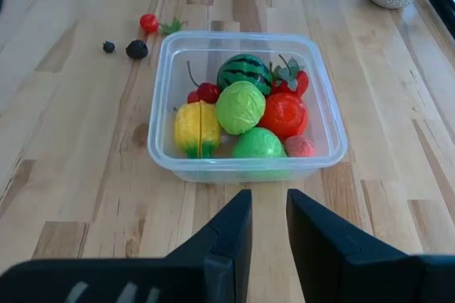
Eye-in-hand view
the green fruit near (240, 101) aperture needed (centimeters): 4.7
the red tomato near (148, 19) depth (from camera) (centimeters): 39.6
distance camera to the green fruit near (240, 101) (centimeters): 25.6
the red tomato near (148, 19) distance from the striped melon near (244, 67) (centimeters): 20.1
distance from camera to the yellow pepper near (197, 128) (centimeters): 26.8
